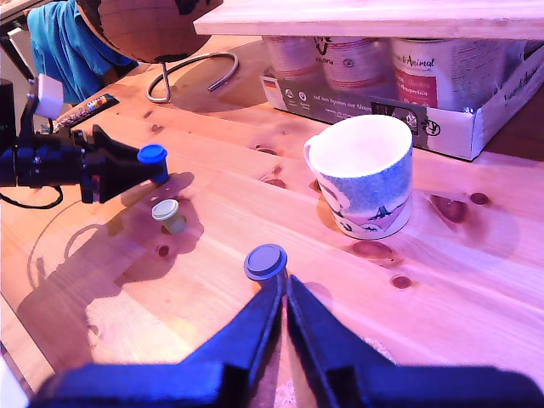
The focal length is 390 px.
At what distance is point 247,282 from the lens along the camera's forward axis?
1.170ft

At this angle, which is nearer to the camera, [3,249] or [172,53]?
[3,249]

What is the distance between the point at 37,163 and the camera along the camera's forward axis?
0.421 m

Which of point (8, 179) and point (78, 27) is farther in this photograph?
point (78, 27)

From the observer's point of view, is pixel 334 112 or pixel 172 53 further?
pixel 172 53

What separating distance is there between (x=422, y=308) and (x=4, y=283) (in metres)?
0.474

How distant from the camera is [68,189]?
60.0 centimetres

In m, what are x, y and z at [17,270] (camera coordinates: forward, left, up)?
(0.480, 0.321, -0.083)

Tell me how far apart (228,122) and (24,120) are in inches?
10.73

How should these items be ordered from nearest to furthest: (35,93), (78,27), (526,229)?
(526,229) → (35,93) → (78,27)

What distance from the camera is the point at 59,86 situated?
411 millimetres

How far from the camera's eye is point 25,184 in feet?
1.410

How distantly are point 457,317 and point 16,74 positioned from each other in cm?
184.0

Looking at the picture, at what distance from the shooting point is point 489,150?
1.269ft

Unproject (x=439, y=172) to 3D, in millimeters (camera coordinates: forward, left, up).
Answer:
(385, -160, 31)

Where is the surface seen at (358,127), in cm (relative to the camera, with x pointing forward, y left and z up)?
(33.9, -7.1, 6.7)

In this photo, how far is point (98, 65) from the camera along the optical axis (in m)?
0.942

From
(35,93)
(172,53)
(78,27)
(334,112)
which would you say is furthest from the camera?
(78,27)

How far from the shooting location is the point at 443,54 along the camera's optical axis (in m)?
0.336

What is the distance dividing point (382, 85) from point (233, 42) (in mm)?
539

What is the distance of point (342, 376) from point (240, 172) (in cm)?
43.7

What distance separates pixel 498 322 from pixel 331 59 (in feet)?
1.015

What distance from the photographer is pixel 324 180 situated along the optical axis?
31.5 centimetres
